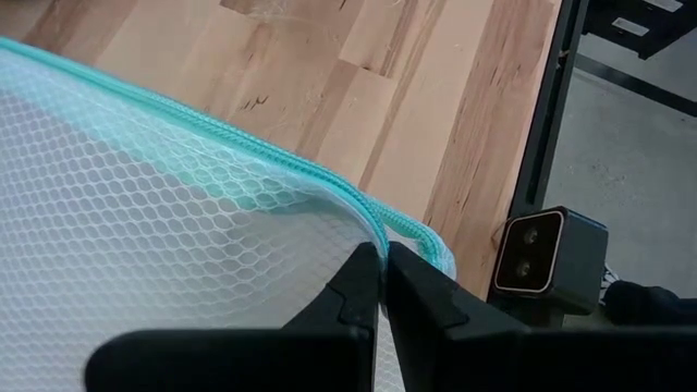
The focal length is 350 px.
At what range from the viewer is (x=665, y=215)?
1221 millimetres

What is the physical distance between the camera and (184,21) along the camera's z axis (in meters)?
0.229

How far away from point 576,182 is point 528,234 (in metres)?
1.235

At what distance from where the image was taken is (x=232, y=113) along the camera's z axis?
8.57 inches

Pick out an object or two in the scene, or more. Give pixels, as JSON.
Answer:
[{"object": "pouch", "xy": [163, 261]}]

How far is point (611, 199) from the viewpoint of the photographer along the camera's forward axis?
121.2 centimetres

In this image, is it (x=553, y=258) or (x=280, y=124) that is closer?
(x=553, y=258)

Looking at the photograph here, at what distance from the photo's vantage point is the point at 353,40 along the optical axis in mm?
241

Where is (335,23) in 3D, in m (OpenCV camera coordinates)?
(-0.011, -0.122, 0.243)

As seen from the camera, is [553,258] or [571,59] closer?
[553,258]

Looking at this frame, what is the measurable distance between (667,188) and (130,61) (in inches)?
64.37

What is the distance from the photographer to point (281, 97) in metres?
0.224

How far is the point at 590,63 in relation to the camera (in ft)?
4.431

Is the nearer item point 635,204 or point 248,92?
point 248,92

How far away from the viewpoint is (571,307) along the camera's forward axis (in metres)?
0.163

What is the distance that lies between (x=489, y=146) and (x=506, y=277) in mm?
88

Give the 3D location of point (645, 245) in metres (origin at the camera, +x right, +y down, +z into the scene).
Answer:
(0.996, 0.158, 1.182)

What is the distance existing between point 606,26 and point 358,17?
430 mm
